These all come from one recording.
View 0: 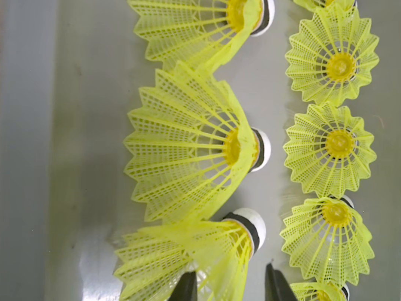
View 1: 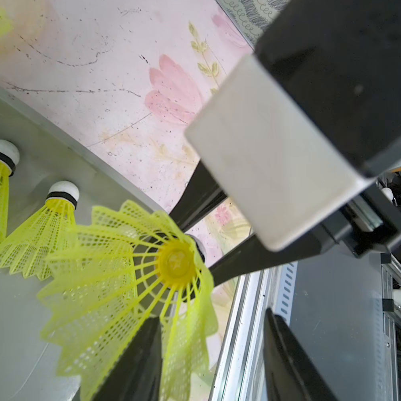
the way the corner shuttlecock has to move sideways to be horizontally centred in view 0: left.
